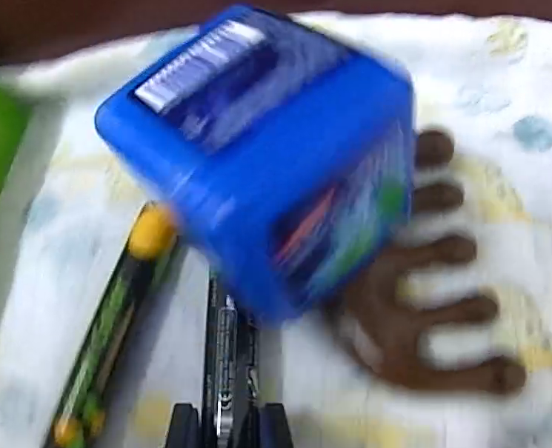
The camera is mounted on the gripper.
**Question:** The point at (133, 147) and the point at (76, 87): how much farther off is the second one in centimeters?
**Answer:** 9.3 cm

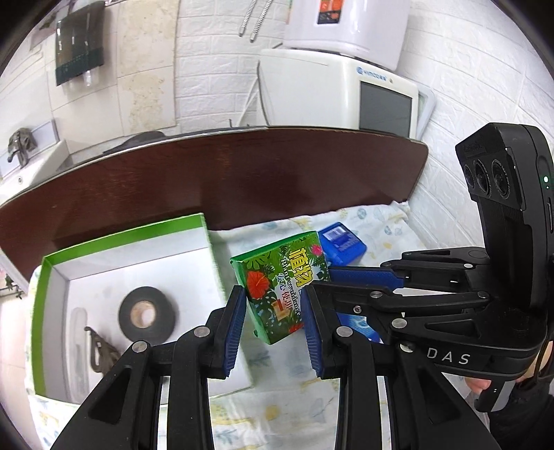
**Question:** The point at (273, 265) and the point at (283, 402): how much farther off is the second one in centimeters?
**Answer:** 5.3 cm

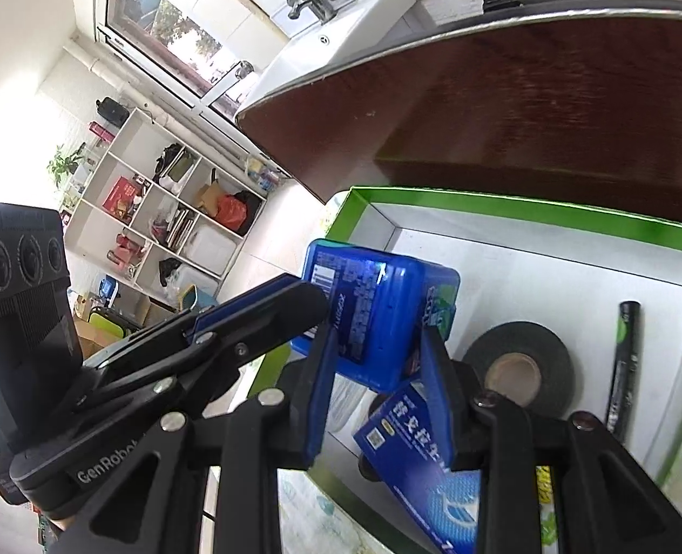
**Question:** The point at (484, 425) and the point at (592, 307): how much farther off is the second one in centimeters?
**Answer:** 9.5 cm

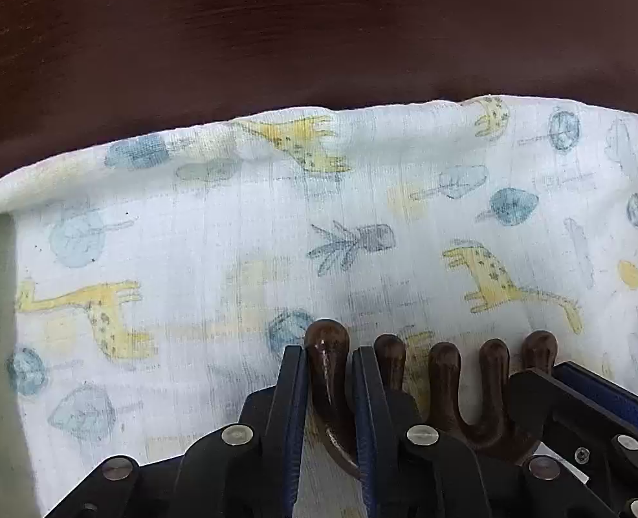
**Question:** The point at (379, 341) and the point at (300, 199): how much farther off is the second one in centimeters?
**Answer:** 2.2 cm

